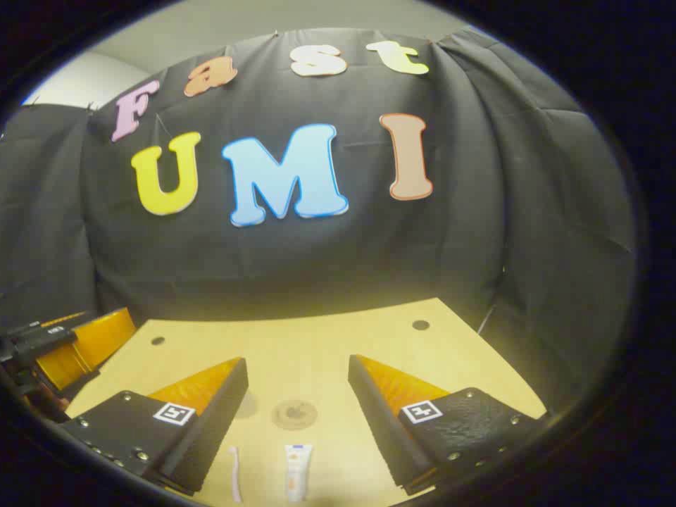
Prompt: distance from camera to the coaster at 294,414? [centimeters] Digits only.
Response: 30.3

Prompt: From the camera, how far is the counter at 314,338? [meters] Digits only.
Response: 0.565

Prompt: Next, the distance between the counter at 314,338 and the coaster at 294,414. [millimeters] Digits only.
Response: 269

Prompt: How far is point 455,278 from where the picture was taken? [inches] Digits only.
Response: 27.6

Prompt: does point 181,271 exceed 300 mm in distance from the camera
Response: yes

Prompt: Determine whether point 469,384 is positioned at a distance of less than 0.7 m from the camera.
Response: yes

